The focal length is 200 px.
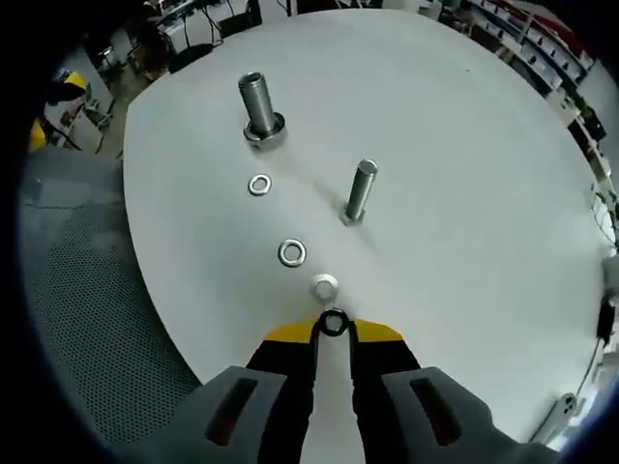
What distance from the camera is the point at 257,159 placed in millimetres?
159

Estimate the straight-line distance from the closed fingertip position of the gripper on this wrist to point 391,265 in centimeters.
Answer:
4.7

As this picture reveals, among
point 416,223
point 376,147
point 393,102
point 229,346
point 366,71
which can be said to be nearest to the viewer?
point 229,346

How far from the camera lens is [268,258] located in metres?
0.136

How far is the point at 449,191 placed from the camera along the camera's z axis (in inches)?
5.99

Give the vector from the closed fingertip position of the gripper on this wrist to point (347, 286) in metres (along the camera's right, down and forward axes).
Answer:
(0.003, -0.020, 0.003)

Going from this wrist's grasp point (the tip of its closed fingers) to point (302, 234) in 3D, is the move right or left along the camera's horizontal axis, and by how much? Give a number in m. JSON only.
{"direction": "left", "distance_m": 0.027}

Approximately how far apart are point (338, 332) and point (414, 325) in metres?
0.053

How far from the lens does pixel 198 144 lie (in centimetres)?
16.8

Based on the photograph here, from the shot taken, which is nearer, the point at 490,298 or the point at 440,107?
the point at 490,298

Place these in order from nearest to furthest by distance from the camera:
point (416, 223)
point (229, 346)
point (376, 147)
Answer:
point (229, 346) → point (416, 223) → point (376, 147)

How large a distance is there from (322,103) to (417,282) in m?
0.187

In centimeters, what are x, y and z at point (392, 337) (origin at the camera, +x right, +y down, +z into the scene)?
(3.2, 5.1, 8.5)

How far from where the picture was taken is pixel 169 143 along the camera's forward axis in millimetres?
172

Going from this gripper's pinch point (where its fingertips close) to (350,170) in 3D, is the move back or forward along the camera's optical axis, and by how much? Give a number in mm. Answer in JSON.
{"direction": "forward", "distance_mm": 28}

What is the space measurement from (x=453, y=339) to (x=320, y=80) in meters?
0.292

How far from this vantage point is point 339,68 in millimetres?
206

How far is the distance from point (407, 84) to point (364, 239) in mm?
220

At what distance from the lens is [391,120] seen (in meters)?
0.175

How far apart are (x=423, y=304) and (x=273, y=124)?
0.582 ft

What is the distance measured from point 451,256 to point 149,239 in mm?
261

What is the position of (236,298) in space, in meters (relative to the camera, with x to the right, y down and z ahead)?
(-0.062, 0.046, 0.127)

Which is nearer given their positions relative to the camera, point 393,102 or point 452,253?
point 452,253

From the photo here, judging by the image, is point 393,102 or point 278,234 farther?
point 393,102

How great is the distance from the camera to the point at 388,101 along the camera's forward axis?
0.185m

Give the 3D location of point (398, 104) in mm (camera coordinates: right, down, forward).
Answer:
(81, -140, 184)

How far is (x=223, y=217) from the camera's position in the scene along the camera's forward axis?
14.4 centimetres
